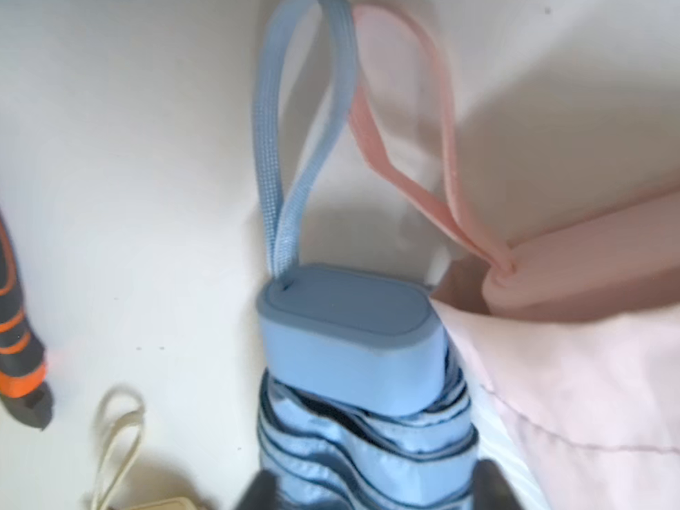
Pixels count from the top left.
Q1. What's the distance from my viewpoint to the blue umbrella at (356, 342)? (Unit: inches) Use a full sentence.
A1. The camera is separated from the blue umbrella at (356, 342) by 4.4 inches.

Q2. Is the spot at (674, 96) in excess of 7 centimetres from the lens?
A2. yes

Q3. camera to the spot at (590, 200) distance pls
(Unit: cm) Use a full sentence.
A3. The distance from the camera to the spot at (590, 200) is 10.4 centimetres.

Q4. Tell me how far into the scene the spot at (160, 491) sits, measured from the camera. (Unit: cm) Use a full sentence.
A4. The camera sees the spot at (160, 491) at a depth of 26.1 centimetres.

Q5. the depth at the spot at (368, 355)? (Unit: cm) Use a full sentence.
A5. The spot at (368, 355) lies at roughly 11.1 centimetres from the camera.

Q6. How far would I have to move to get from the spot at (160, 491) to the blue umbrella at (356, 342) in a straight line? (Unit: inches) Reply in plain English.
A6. Straight-line distance, the spot at (160, 491) to the blue umbrella at (356, 342): 8.1 inches.

